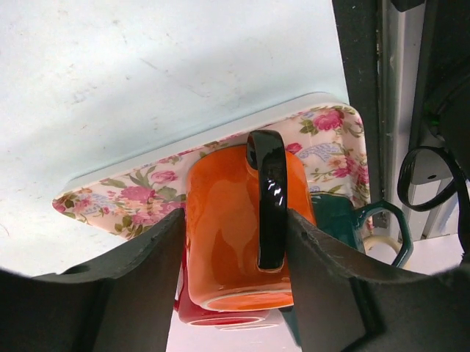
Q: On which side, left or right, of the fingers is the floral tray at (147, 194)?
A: Left.
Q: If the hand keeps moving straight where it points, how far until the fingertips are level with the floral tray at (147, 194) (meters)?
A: 0.054 m.
